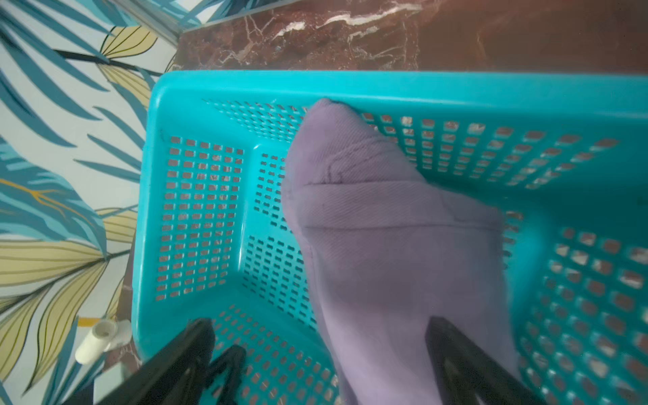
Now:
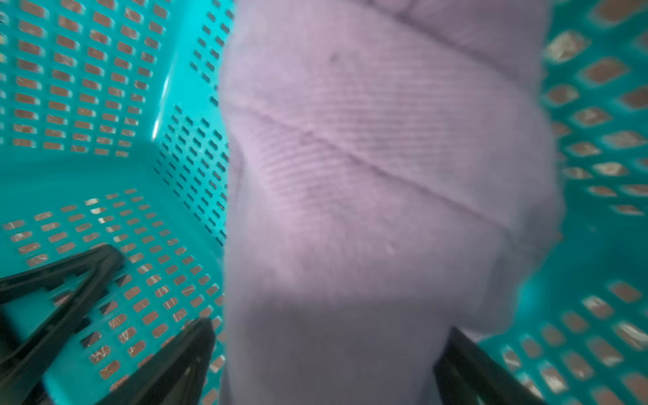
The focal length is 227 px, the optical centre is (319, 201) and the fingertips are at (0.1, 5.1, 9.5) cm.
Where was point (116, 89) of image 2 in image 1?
[209, 241]
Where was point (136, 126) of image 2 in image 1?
[228, 259]
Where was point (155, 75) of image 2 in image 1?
[236, 223]
